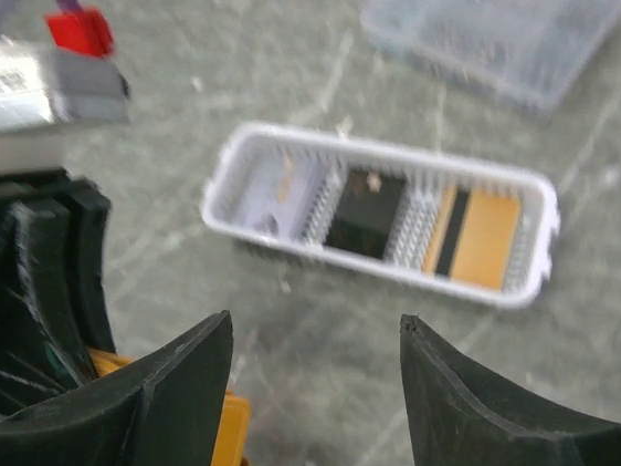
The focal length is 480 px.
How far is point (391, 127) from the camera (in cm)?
44.9
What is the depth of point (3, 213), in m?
0.185
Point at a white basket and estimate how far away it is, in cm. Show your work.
Location: (434, 172)
Edge pixels: (213, 178), (549, 245)
Span in the image = √((549 - 213)² + (245 - 178)²) = 343 px
Actual span ≈ 27.4 cm
Distance = focal length × actual span / span in the image = 480 × 27.4 / 343 = 38.3 cm
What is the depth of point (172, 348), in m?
0.112
